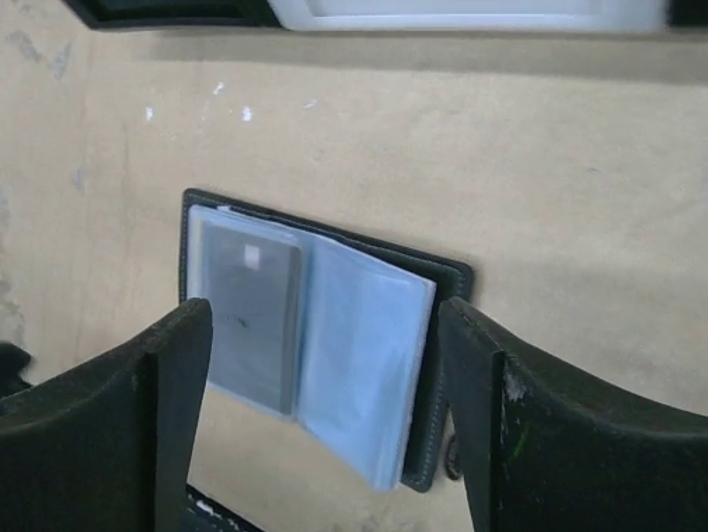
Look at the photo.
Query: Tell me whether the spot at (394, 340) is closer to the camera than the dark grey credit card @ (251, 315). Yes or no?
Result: Yes
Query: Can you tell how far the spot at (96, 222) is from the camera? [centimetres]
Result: 33.8 centimetres
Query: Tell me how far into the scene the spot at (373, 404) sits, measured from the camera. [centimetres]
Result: 23.1 centimetres
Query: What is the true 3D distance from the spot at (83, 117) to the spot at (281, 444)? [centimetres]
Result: 22.4 centimetres
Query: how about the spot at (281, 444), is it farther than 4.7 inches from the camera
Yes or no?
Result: Yes
